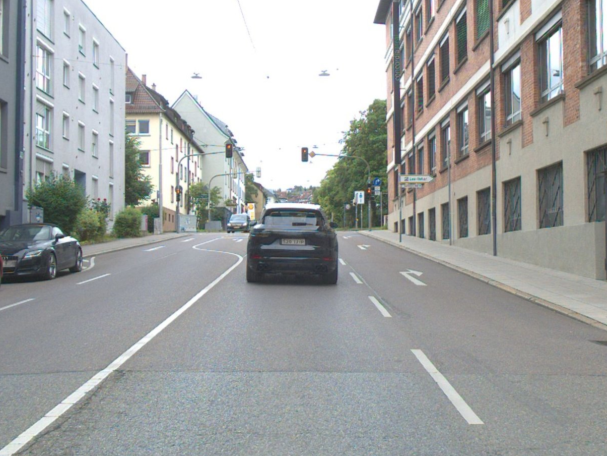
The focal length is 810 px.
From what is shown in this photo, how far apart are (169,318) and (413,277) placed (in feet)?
32.8

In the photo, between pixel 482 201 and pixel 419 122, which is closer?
pixel 482 201

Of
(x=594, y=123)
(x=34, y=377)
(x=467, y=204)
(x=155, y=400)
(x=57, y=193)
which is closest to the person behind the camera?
(x=155, y=400)

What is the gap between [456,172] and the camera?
114 ft

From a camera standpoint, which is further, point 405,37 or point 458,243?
point 405,37

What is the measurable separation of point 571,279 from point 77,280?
38.5 ft

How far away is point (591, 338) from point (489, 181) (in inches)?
716

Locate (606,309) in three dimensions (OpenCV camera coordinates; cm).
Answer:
(498, 128, 1328)

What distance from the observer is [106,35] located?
53843 mm

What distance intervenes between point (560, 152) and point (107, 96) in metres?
39.3

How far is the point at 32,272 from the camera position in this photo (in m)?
19.5

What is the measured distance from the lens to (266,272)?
16892 mm

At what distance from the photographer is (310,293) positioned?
610 inches

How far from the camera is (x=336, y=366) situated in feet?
26.9

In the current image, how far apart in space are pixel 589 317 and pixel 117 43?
162 feet

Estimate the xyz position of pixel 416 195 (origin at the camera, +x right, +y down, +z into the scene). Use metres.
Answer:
(6.54, -1.77, 46.79)

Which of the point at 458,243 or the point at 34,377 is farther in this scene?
the point at 458,243

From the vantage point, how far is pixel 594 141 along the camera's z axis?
18.4 metres

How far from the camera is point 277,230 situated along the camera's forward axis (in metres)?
16.6

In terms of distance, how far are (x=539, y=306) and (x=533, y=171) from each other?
9256 mm

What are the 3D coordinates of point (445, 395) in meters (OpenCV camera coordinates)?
(1.20, 1.35, 6.91)

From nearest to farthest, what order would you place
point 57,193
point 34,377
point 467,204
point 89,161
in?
point 34,377 → point 467,204 → point 57,193 → point 89,161

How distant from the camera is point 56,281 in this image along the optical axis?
20140mm
